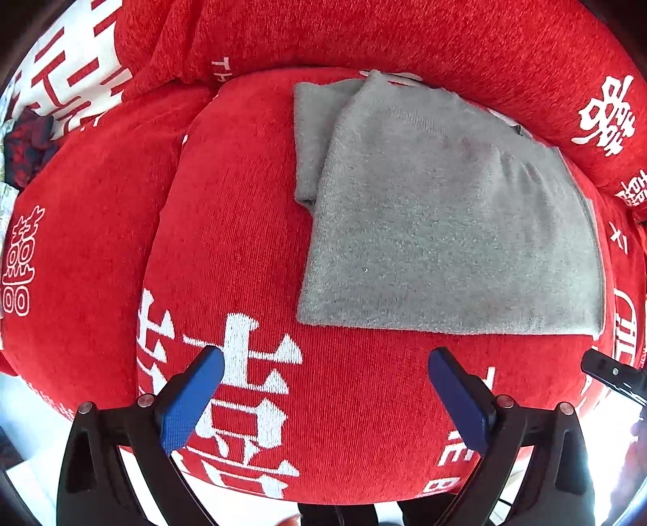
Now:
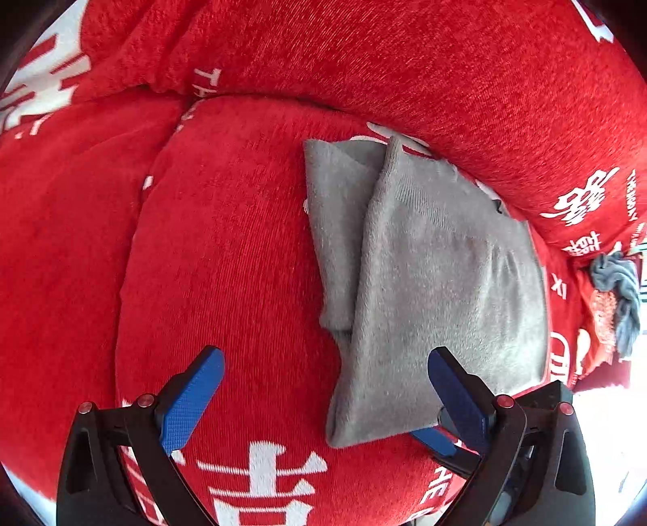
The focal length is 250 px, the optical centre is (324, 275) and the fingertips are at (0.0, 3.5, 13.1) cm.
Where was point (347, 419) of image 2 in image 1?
[310, 283]
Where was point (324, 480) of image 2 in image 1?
[298, 376]
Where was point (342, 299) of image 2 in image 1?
[309, 172]
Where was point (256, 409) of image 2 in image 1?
[236, 279]
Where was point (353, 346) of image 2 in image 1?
[316, 207]
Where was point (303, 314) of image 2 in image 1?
[287, 197]
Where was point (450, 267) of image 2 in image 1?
[437, 158]
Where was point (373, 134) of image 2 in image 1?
[361, 76]
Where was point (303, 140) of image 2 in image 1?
[296, 88]
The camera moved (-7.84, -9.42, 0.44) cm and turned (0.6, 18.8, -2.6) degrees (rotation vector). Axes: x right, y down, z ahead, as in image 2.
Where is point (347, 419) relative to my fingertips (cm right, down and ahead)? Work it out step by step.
In image 1: (310, 283)
Lens distortion: too large to triangulate
Depth by eye ≈ 15.6 cm
Right of the camera ≈ 1.6 cm
Down from the camera ≈ 10.3 cm
Offset = (right, down, depth) - fingertips = (1.6, 10.3, 15.6) - (0.0, 3.5, 13.1) = (1.6, 6.8, 2.5) cm
If I closed now, would that point be between the fingertips? no
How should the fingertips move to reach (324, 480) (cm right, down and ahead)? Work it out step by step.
In image 1: (298, 376)
Lens distortion: large, but it has little effect on this depth
Corrected for the turn = (298, 376) rotated by (-0.6, -18.8, 2.6) degrees = (203, 386)
Shift in x = 203 - 324 = -121 px
Pixels from centre = 203 - 324 = -121 px
Depth = (focal length · move right - pixels from centre · move ahead) / shift = (250 · (-7.84) - (-121) · 0.44) / (-121) = (-1960 - (-53.24)) / (-121) = -1906.76 / (-121) = 15.8 cm
Right of the camera ≈ -0.1 cm
Down from the camera ≈ 17.2 cm
Offset = (right, down, depth) - fingertips = (-0.1, 17.2, 15.8) - (0.0, 3.5, 13.1) = (-0.1, 13.7, 2.7) cm
If I closed now, would that point be between the fingertips? no
